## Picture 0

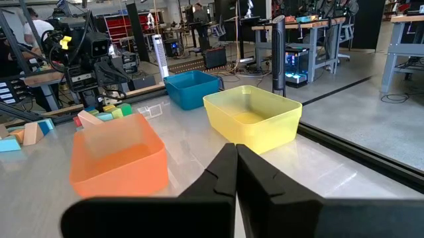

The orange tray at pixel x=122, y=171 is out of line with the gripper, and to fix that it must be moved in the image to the right.
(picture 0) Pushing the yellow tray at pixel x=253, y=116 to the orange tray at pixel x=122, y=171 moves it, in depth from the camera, closer
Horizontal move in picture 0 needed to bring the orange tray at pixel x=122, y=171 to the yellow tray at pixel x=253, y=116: right.
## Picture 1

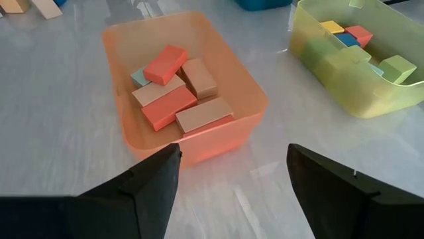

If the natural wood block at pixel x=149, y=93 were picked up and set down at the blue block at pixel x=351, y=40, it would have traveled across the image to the right.
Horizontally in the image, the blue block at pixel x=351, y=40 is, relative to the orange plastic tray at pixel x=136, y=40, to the right.
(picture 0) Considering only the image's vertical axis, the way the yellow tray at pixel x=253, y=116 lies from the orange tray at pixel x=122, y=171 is up.
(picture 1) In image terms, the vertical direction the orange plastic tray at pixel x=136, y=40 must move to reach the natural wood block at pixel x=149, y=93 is down.
